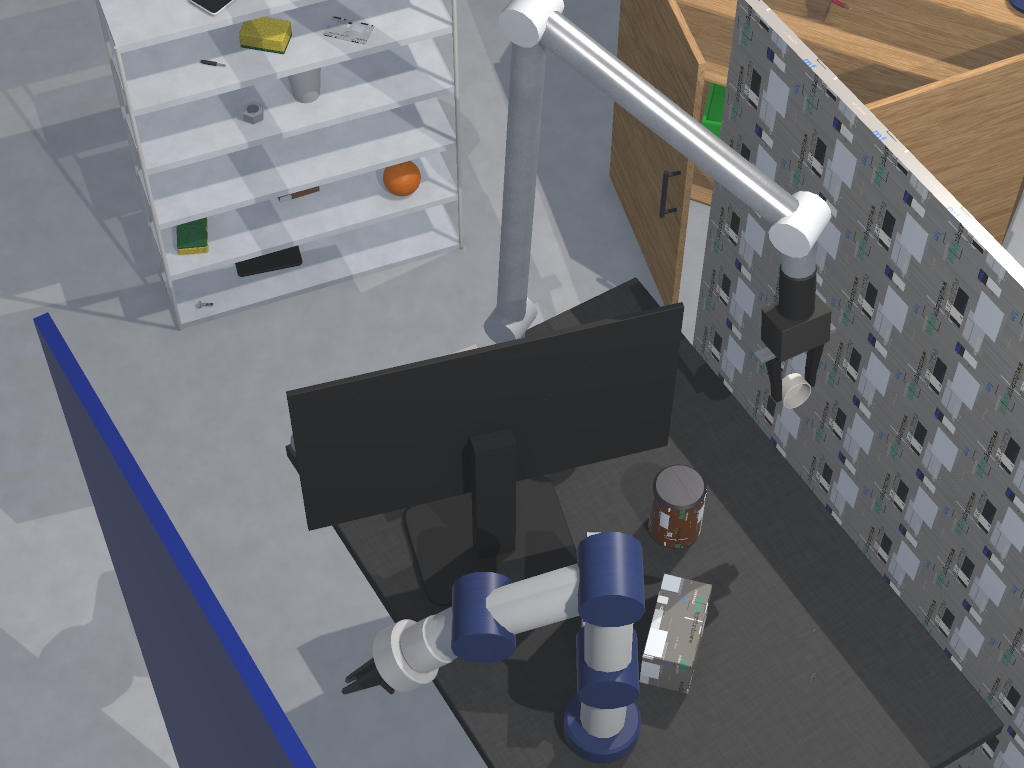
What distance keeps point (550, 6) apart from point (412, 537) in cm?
81.8

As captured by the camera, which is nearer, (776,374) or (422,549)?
(776,374)

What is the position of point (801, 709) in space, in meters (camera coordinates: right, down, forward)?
(0.386, 0.434, 2.582)

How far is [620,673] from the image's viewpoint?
7.776ft

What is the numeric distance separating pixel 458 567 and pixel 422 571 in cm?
5.0

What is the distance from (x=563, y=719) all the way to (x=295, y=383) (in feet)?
5.254

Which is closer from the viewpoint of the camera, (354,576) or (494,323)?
(494,323)

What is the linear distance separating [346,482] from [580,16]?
2.405m

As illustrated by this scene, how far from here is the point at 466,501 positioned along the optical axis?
108.66 inches

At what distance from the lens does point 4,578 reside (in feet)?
12.302

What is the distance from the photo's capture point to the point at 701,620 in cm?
257.1

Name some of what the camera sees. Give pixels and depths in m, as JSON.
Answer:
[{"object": "can", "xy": [677, 506], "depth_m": 2.639}, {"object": "monitor", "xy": [486, 441], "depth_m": 2.495}]

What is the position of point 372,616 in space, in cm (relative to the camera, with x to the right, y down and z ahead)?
(-26.6, 44.4, 370.3)

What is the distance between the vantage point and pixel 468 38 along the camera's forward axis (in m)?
4.610

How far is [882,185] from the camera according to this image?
8.296ft

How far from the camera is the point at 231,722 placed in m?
2.347

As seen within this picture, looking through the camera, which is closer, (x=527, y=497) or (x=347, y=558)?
(x=527, y=497)

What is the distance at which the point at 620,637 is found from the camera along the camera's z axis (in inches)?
90.63
